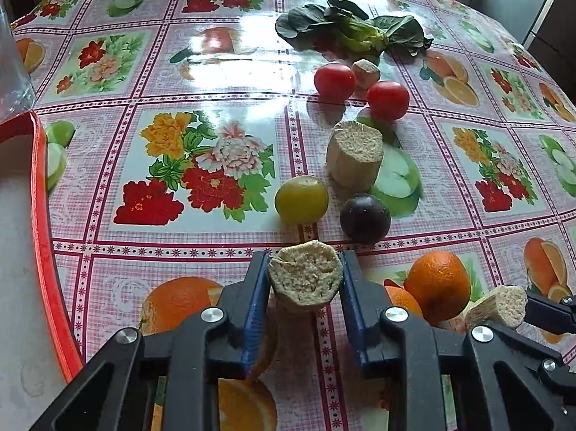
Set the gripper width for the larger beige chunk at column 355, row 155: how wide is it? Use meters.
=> 0.033 m
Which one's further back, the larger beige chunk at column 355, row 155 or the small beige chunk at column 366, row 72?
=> the small beige chunk
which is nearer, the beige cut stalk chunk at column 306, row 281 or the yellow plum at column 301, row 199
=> the beige cut stalk chunk
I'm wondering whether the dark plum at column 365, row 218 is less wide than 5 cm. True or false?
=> true
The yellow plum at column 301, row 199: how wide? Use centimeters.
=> 2.8 cm
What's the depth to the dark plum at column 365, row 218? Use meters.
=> 0.145 m
